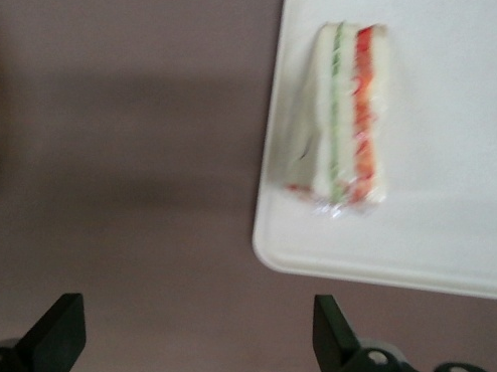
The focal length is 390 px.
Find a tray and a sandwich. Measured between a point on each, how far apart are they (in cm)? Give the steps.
Tray: at (469, 230), depth ≈ 35.1 cm
Sandwich: at (345, 115), depth ≈ 27.6 cm
Gap in the image plane ≈ 16.4 cm
Depth gap = 35.1 - 27.6 = 7.5 cm
Distance = √(gap in the image plane² + depth gap²) = √(16.4² + 7.5²) = 18.0 cm
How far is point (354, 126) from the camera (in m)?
0.27
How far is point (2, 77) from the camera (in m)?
0.33
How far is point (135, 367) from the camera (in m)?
0.44
